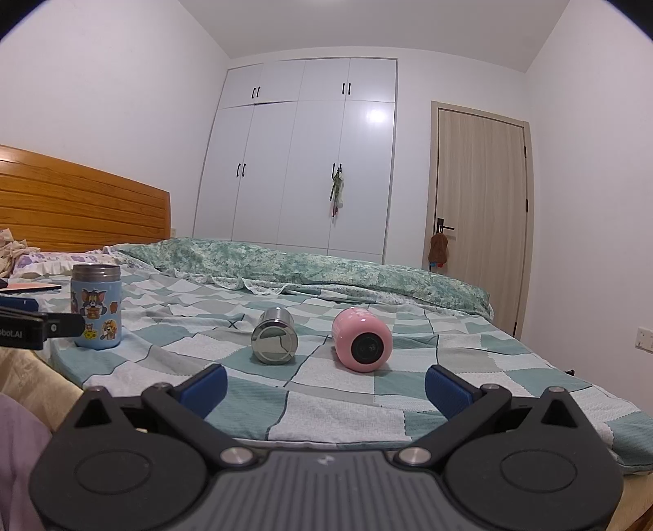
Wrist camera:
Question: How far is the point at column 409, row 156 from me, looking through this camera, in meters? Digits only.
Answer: 2.201

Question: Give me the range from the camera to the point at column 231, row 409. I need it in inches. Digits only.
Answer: 9.5

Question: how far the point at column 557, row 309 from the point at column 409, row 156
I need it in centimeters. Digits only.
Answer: 161.6

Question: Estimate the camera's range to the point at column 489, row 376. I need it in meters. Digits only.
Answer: 0.385

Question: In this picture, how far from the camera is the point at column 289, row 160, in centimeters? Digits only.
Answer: 239.1

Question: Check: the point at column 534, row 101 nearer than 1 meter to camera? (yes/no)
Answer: No.

